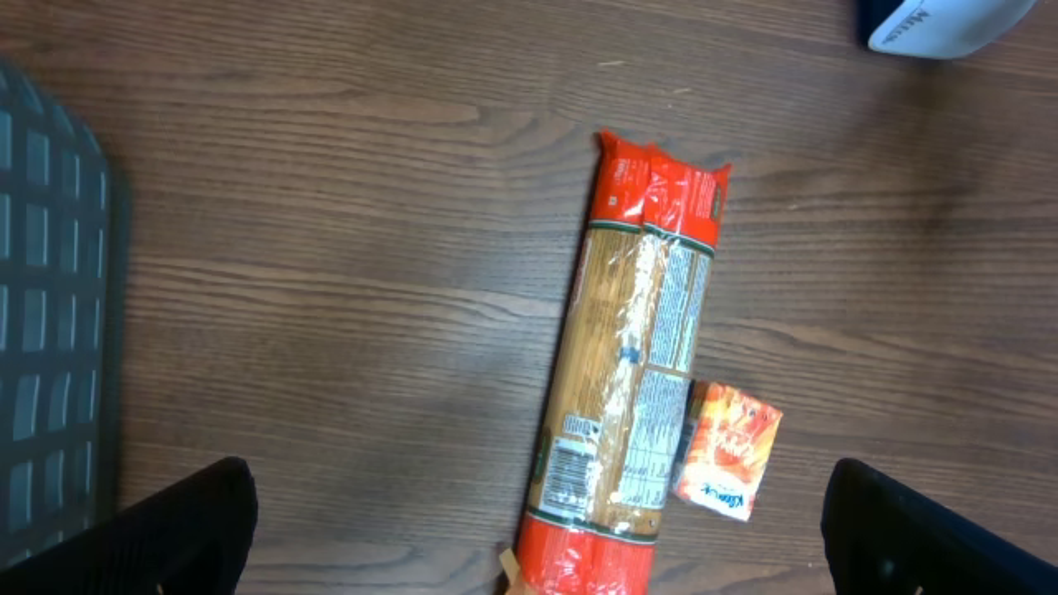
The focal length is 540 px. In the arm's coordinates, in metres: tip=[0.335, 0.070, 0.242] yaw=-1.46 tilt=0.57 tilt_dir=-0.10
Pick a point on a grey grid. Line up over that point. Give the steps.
Grey grid: pixel (53, 164)
Where the gripper would land: (477, 391)
Gap right in the picture ~ -0.199 m
Gap up in the picture ~ 0.108 m
Picture right, in the arm's axes = (cos(yaw), sin(yaw)) = (cos(-1.46), sin(-1.46)) = (0.111, -0.994)
Picture up, in the arm's axes = (-sin(yaw), cos(yaw)) = (0.994, 0.111)
Move = gap right * picture right + gap up * picture up = -0.199 * (0.111, -0.994) + 0.108 * (0.994, 0.111) = (0.085, 0.210) m
New position = tip + move = (0.335, 0.070) + (0.085, 0.210) = (0.420, 0.280) m
Distance to move = sqrt(0.085**2 + 0.210**2) = 0.227 m
Lined up before the move (within 0.02 m)? 0.227 >= 0.02, so no
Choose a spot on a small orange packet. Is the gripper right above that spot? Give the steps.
Small orange packet: pixel (733, 423)
Where the gripper would land: (477, 391)
Gap right in the picture ~ 0.157 m
Gap up in the picture ~ -0.017 m
Picture right, in the arm's axes = (cos(yaw), sin(yaw)) = (cos(-1.46), sin(-1.46)) = (0.111, -0.994)
Picture up, in the arm's axes = (-sin(yaw), cos(yaw)) = (0.994, 0.111)
Move = gap right * picture right + gap up * picture up = 0.157 * (0.111, -0.994) + (-0.017) * (0.994, 0.111) = (0.001, -0.158) m
New position = tip + move = (0.335, 0.070) + (0.001, -0.158) = (0.336, -0.088) m
Distance to move = sqrt(0.001**2 + (-0.158)**2) = 0.158 m
Lined up (within 0.02 m)? 0.158 >= 0.02, so no
